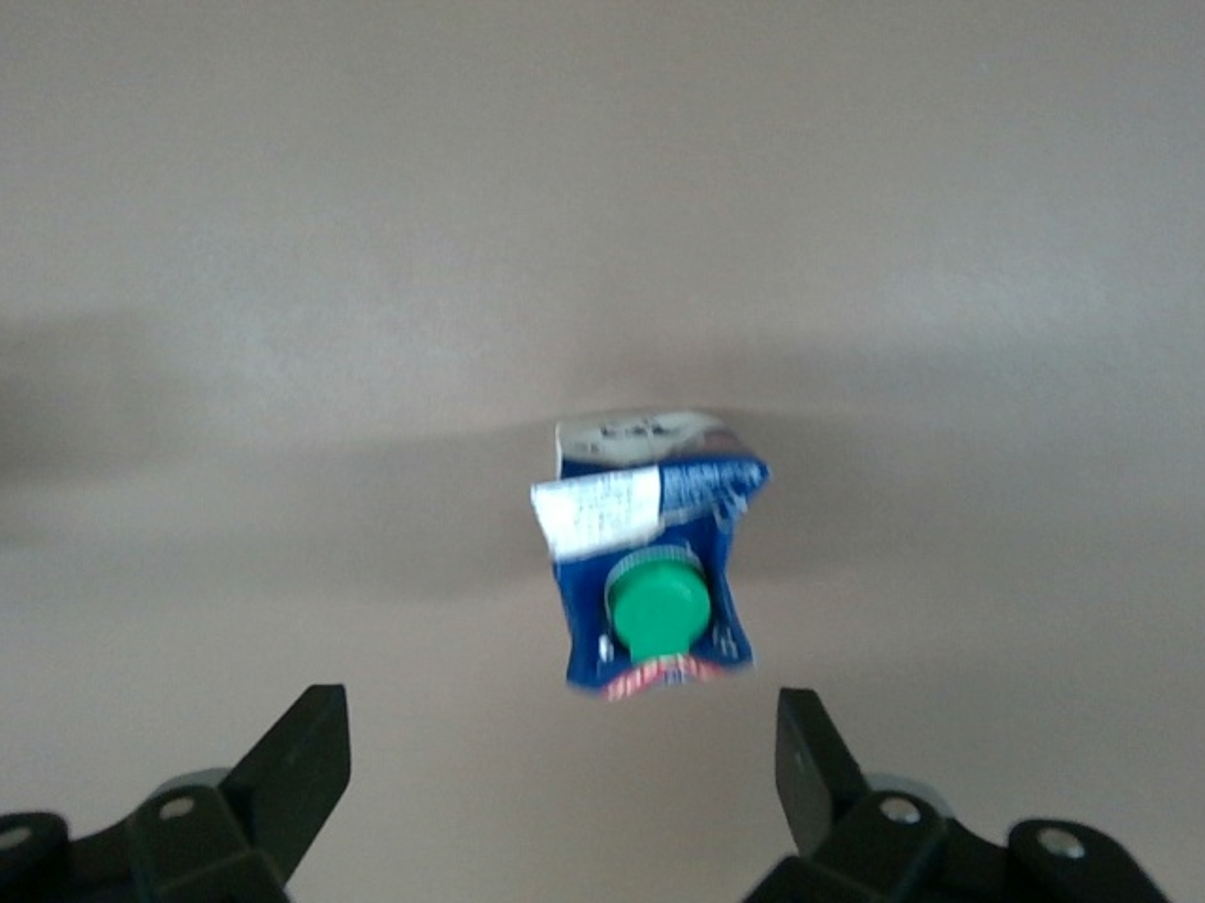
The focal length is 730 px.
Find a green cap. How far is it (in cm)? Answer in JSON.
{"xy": [659, 602], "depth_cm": 19.9}
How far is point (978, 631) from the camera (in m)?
0.416
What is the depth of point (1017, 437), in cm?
40.1
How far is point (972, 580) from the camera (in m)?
0.411
